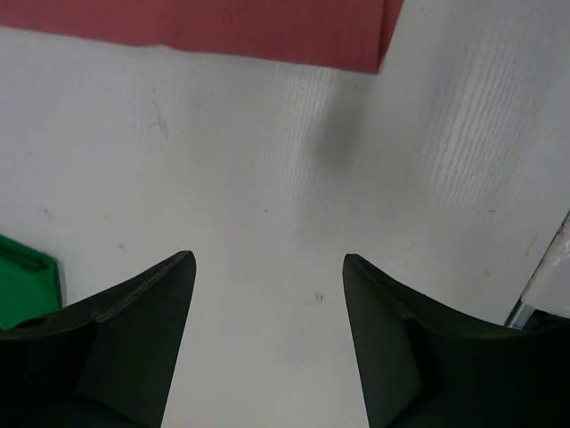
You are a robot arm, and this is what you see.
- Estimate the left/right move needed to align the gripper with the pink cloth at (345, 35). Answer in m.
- Right: 0.043 m
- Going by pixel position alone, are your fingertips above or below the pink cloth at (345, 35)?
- Below
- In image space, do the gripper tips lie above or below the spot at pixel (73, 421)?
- Above
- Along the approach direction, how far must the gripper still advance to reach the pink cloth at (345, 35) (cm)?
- 13.3 cm
